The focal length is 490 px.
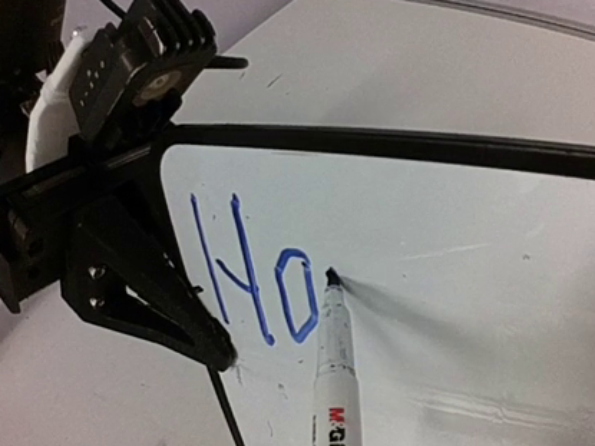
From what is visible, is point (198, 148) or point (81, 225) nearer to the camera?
point (198, 148)

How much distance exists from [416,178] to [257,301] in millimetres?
78

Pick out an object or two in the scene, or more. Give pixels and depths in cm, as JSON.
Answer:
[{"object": "marker", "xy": [336, 385], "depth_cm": 10.0}, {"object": "whiteboard", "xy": [538, 297], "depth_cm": 9.7}]

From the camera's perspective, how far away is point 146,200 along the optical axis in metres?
0.19

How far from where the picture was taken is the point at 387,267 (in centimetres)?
11.9

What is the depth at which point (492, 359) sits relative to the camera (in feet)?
0.36

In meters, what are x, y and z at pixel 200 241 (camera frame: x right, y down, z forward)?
(-0.033, 0.006, 0.167)

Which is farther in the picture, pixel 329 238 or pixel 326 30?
pixel 326 30

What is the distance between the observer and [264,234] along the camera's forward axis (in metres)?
0.14

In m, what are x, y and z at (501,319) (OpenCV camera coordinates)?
(0.046, 0.022, 0.105)

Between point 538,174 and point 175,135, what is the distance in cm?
11.1

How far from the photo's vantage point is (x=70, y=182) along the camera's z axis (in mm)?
181

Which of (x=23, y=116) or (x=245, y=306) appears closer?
(x=245, y=306)

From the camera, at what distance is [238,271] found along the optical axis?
0.16 m

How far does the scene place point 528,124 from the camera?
1.194ft

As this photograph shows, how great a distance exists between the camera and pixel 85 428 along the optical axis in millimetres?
362

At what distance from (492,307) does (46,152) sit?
6.68 inches

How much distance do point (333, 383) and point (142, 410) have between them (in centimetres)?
29.9
